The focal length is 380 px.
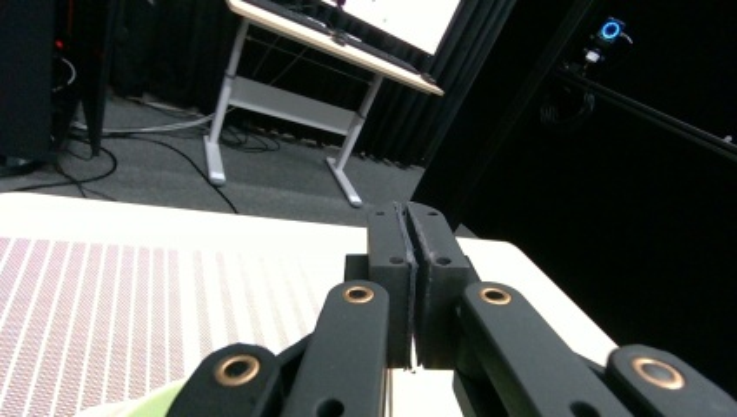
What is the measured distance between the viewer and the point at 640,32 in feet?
4.528

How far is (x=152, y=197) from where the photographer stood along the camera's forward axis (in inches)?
55.22

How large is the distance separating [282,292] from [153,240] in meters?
0.139

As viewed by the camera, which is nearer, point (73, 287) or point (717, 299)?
point (73, 287)

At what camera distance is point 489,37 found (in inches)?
96.08

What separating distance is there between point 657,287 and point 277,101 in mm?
1753

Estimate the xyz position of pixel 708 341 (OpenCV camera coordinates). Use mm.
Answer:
(1026, 402, 1123)

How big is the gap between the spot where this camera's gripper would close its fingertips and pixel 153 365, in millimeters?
260

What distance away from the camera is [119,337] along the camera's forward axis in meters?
0.282

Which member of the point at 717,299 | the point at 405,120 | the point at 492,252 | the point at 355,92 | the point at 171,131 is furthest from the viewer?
the point at 405,120

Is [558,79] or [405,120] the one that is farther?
[405,120]

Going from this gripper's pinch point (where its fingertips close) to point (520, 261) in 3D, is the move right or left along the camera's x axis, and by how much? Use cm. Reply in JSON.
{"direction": "right", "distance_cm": 28.8}

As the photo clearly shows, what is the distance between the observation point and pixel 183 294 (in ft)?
1.111

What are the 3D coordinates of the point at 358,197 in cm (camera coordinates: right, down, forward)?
(-4.4, -6.1, 214.2)

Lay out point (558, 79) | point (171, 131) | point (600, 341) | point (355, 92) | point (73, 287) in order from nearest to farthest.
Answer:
point (73, 287), point (600, 341), point (558, 79), point (171, 131), point (355, 92)

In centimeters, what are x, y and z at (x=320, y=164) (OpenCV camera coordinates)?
(-27.8, -26.4, 227.9)

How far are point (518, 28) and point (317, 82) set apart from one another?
1.080m

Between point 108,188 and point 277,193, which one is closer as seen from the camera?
point 108,188

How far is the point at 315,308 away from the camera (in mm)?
395

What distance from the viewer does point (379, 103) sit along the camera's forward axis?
8.033ft

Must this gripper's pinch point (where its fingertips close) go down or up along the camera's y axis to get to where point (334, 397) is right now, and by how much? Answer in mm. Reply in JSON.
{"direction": "down", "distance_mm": 17}

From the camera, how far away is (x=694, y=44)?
1.246 meters

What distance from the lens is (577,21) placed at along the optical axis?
144.5 centimetres

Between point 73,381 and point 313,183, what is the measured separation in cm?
181.7

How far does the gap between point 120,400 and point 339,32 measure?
5.873ft

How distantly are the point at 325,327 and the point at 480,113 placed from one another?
169.1cm

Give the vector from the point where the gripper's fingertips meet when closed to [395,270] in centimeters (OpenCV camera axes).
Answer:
(-0.5, 0.6, -3.4)
